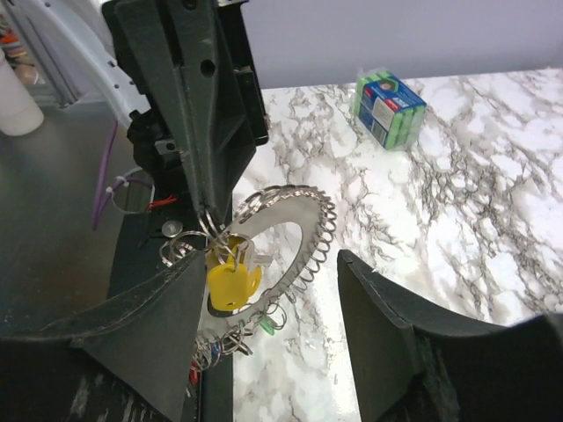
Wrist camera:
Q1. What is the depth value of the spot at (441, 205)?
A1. 51.9 cm from the camera.

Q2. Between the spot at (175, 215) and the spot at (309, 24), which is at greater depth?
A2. the spot at (309, 24)

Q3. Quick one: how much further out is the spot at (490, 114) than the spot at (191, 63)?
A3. 47.3 cm, approximately.

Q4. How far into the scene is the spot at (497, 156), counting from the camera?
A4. The depth is 57.8 cm.

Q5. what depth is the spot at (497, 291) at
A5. That's 43.4 cm.

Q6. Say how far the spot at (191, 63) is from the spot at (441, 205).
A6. About 45.3 cm.

